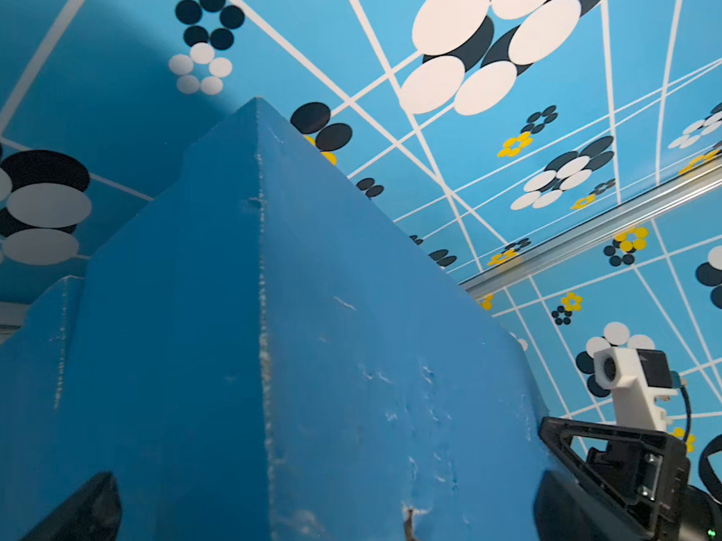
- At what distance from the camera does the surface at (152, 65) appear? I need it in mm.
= 234
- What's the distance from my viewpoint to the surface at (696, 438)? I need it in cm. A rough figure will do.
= 67
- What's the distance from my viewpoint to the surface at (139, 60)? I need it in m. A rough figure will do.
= 0.23
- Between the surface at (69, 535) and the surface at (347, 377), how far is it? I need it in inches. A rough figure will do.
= 3
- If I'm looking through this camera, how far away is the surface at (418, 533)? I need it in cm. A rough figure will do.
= 14
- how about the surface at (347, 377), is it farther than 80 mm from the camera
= Yes
